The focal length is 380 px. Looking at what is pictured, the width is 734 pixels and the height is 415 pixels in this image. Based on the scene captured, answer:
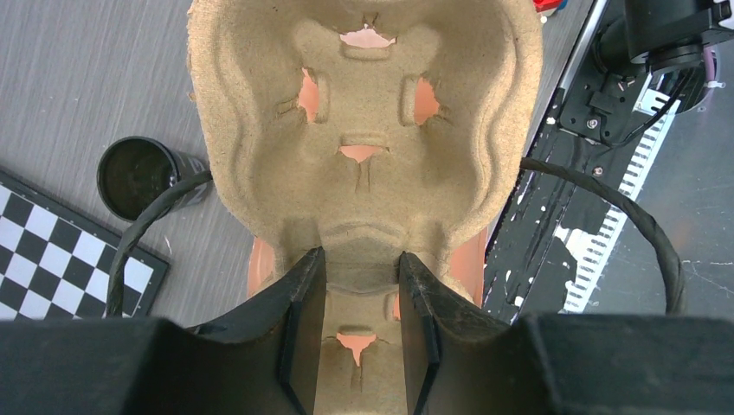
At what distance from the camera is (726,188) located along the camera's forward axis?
416mm

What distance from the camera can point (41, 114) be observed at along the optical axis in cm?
48.9

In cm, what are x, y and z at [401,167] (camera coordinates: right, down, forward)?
(1.4, -1.8, 15.5)

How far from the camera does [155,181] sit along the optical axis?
449 mm

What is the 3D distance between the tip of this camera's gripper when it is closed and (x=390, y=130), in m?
0.053

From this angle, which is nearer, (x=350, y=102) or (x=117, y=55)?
(x=350, y=102)

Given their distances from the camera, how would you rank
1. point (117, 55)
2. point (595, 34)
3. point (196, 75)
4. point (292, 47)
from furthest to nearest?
point (117, 55) > point (595, 34) > point (292, 47) > point (196, 75)

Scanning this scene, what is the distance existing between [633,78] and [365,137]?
15.67 inches

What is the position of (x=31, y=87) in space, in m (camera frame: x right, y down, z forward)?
(-0.441, -0.161, 0.487)

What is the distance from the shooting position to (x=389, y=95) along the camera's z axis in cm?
15.0

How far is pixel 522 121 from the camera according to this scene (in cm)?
11.9

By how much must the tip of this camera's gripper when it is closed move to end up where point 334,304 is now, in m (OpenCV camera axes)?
(-0.012, 0.024, 0.016)

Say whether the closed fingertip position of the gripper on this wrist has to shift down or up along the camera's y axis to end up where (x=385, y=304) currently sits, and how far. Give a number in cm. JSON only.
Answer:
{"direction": "down", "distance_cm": 2.4}

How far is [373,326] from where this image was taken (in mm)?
173

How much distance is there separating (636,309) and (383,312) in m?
0.415

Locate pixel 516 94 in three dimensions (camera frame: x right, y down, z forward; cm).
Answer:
(4.6, -3.6, 11.5)

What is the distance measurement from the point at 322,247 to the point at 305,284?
3.9 centimetres

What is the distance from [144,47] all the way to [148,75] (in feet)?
0.115

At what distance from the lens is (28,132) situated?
0.492 meters

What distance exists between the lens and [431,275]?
0.110 meters

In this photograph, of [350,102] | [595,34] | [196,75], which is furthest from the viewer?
[595,34]

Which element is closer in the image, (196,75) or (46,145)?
(196,75)

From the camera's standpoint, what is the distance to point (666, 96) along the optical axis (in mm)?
414

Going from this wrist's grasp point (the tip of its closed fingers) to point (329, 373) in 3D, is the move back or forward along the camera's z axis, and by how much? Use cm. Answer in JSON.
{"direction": "forward", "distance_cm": 2.6}

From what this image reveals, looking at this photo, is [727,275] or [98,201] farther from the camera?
[98,201]

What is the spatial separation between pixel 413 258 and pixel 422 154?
47mm

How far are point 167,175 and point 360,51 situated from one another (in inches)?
15.97
